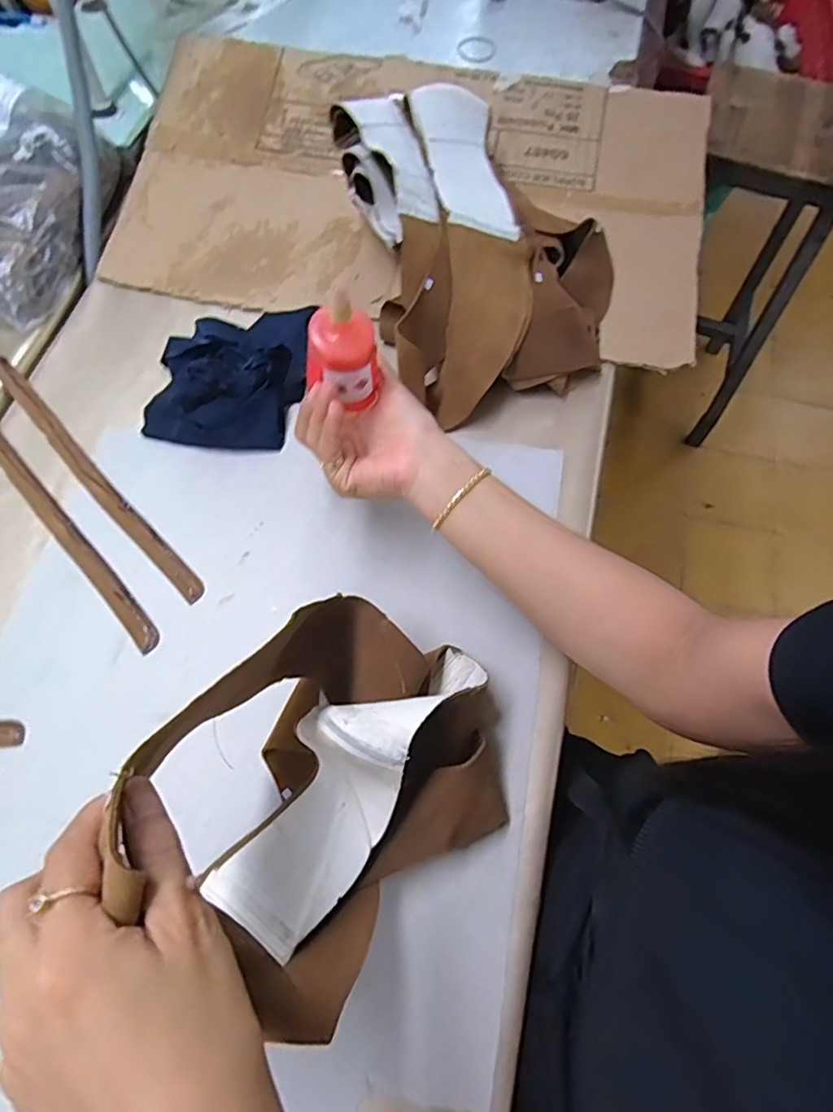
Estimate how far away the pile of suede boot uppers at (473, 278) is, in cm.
52.3
